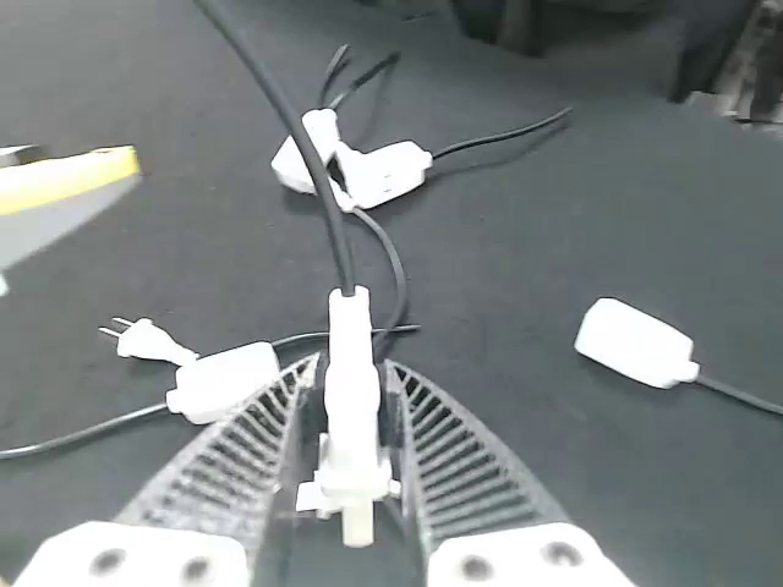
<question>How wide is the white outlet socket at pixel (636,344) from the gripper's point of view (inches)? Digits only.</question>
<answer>1.3</answer>
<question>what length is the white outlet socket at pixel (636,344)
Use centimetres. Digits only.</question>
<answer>6.3</answer>
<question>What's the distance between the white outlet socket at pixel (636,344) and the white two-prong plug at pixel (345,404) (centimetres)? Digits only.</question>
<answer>21.8</answer>
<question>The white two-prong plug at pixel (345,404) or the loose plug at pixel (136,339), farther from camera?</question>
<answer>loose plug</answer>
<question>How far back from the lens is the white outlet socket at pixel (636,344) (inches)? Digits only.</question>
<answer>11.3</answer>
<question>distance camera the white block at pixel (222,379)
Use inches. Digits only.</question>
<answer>10.9</answer>
